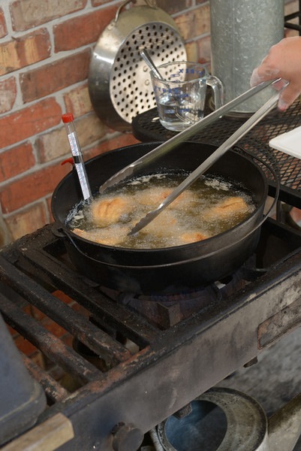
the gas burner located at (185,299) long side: 0.24 m.
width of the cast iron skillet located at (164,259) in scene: 0.32 m.
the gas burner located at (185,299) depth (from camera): 1.81 m.
